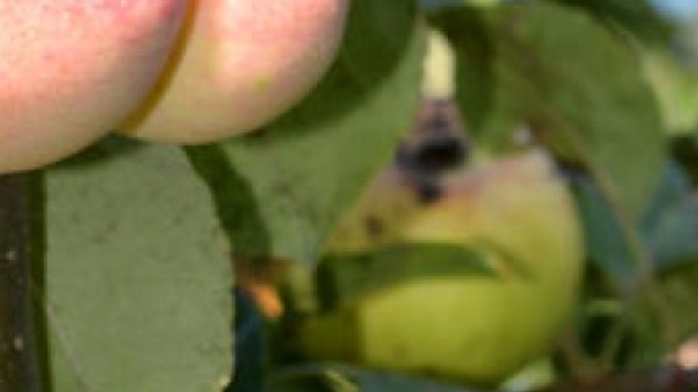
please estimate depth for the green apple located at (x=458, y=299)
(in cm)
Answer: 72.9cm.
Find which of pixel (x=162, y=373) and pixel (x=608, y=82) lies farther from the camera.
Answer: Pixel (x=608, y=82).
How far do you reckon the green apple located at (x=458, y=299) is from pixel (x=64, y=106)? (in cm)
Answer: 28.8cm.
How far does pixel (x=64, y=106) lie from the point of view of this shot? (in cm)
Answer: 46.1cm.
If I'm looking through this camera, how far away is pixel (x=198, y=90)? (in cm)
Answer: 48.9cm.
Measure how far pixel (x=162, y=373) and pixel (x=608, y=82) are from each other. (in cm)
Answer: 19.8cm.
